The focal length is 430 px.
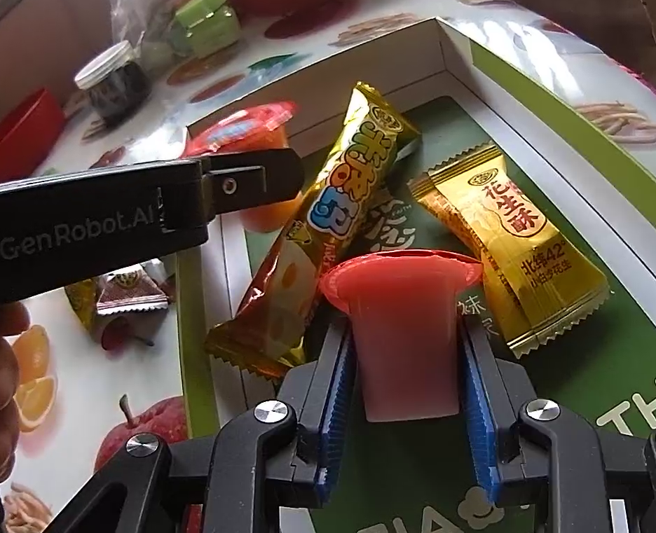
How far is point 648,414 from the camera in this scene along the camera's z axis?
9.1 centimetres

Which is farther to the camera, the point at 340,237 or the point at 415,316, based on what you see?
the point at 340,237

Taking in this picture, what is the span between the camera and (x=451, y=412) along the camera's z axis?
0.106 metres

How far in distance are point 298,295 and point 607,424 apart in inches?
4.02

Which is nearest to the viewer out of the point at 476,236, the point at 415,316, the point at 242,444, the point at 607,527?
the point at 607,527

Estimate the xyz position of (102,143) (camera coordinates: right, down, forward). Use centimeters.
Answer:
(-22.3, -11.0, 36.6)

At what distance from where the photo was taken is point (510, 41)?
21.8 centimetres

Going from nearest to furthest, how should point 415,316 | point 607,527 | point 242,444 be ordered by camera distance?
1. point 607,527
2. point 242,444
3. point 415,316

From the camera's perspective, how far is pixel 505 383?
0.284 ft

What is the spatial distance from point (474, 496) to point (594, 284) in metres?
0.072

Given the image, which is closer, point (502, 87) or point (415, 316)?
point (415, 316)

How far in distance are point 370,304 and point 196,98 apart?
0.974ft

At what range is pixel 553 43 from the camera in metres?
0.203

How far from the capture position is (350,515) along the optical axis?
113mm

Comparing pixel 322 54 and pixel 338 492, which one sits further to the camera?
pixel 322 54

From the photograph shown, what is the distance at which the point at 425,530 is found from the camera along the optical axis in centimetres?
10.2

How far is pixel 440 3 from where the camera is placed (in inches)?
11.26

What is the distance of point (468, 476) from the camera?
0.349ft

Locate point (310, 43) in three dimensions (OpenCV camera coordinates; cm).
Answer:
(-1.9, -17.9, 31.8)

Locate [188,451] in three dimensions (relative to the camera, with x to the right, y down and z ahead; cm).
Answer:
(-3.0, 3.8, 8.0)

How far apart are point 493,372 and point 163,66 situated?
473 mm

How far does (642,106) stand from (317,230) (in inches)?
6.33

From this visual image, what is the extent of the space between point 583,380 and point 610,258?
45mm
